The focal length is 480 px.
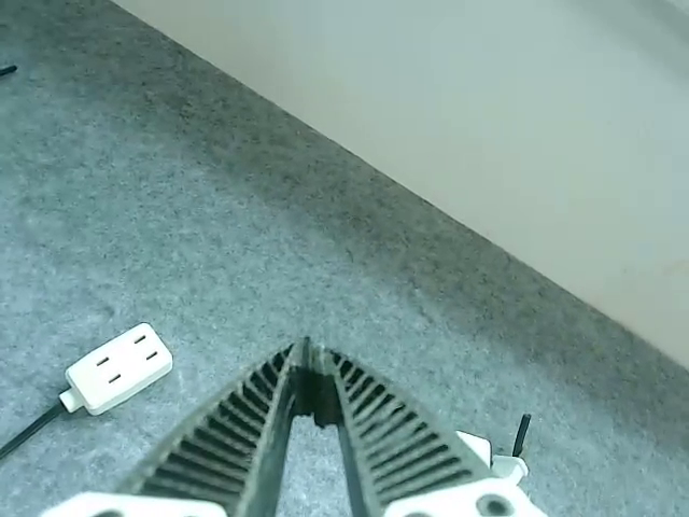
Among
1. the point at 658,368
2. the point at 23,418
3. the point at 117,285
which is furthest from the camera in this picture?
the point at 658,368

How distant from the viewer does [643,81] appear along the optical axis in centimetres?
33.2

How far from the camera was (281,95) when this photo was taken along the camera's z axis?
0.436m

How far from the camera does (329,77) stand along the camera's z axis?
0.409m

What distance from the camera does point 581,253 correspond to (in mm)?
444

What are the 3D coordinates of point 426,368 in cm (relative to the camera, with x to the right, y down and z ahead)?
(5.3, 8.3, 36.7)

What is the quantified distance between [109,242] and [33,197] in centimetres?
5.5

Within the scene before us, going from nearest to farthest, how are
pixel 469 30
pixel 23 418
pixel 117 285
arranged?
pixel 23 418 < pixel 117 285 < pixel 469 30

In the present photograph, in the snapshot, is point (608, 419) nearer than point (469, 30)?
No

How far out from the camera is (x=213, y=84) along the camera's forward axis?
425mm

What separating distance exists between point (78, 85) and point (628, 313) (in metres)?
0.520

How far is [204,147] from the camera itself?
1.272 feet

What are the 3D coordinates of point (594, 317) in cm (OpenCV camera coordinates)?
(23.1, 5.6, 47.2)

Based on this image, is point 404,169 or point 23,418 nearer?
point 23,418

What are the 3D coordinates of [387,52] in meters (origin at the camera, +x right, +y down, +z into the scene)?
(0.024, -0.161, 0.378)

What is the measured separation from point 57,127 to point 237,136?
0.128m

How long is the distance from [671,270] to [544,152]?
16.1 cm

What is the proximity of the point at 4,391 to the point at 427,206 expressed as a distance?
344 mm

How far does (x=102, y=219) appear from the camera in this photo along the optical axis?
1.067 ft

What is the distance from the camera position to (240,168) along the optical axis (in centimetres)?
39.1

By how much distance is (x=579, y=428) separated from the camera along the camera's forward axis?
0.397m

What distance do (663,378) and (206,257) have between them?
1.434 ft

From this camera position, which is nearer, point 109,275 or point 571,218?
point 109,275
